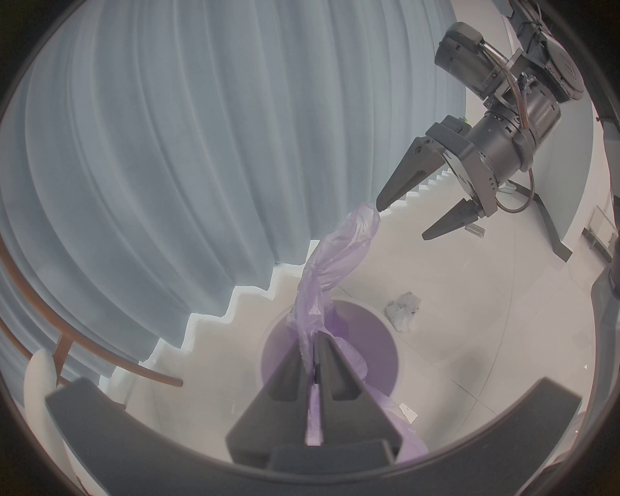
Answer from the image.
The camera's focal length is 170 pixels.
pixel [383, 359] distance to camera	9.4in
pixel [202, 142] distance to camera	10.6in
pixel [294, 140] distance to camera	18.1in
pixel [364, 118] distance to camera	19.7in
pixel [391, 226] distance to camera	31.2in
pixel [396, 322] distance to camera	16.7in
